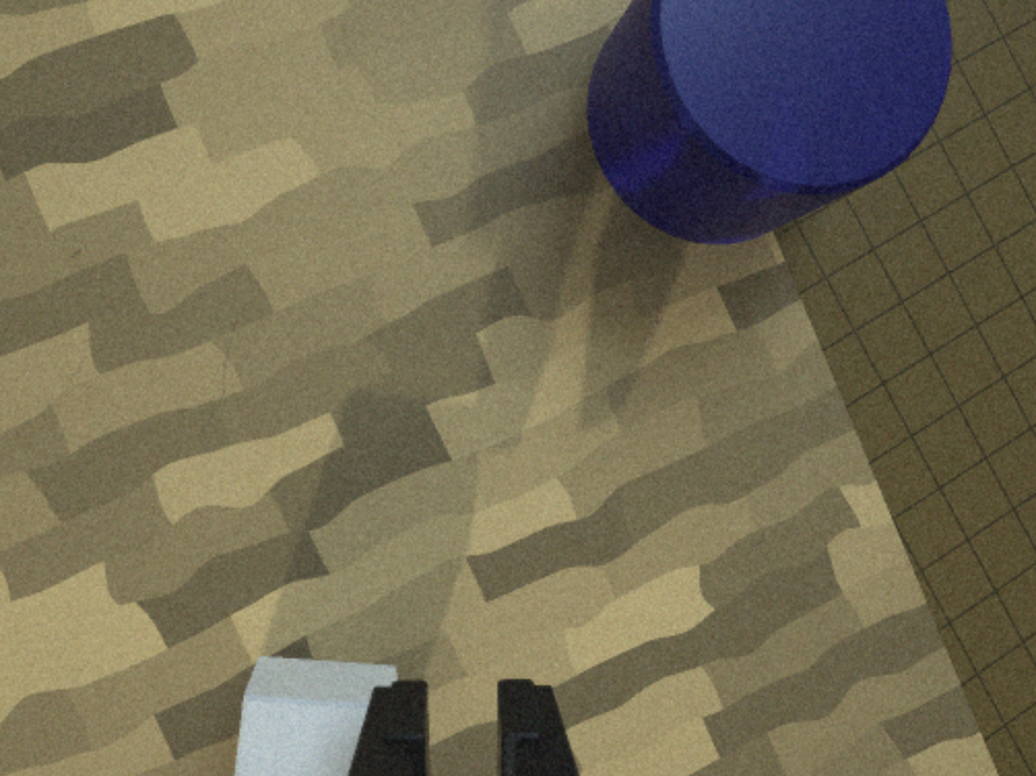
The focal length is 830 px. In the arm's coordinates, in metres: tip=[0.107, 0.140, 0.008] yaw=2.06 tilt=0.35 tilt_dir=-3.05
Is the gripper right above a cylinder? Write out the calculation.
Cylinder: pixel (770, 60)
Going straight down, the gripper lands at: (438, 681)
Gap right in the image ≈ 0.058 m
Gap up in the image ≈ 0.123 m
Image right, in the arm's axes = (cos(yaw), sin(yaw)) = (cos(2.06), sin(2.06)) = (-0.470, 0.883)
Image up, in the arm's axes = (-sin(yaw), cos(yaw)) = (-0.883, -0.470)
Move = gap right × image right + gap up × image up = 0.058 × (-0.470, 0.883) + 0.123 × (-0.883, -0.470) = (-0.136, -0.007) m
New position = tip + move = (0.107, 0.140) + (-0.136, -0.007) = (-0.029, 0.133) m
Distance to move = √((-0.136)² + (-0.007)²) = 0.136 m
Lined up (within 0.02 m)? 0.136 ≥ 0.02, so no
